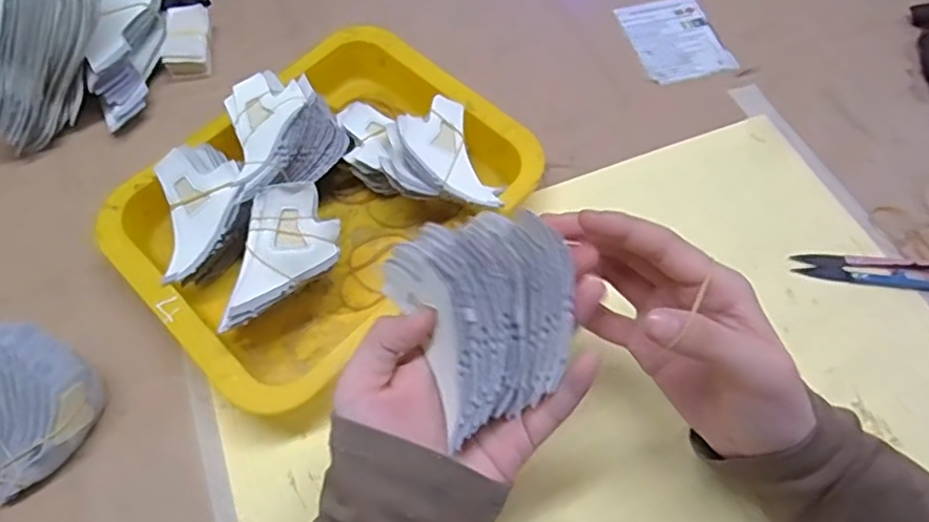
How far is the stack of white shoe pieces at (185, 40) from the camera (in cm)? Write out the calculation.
Edge pixels: (185, 6), (185, 77)
Actual span ≈ 6.0 cm
Apparent span = 77 − 6 = 71 px
Focal length ≈ 650 px
Depth = focal length × actual span ÷ apparent span = 650 × 6.0 ÷ 71 = 54.9 cm
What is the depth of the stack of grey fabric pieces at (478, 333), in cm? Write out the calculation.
Edge pixels: (432, 223), (511, 418)
Actual span ≈ 9.3 cm
Apparent span = √((511 − 432)² + (418 − 223)²) = 210 px
Depth = focal length × actual span ÷ apparent span = 650 × 9.3 ÷ 210 = 28.8 cm
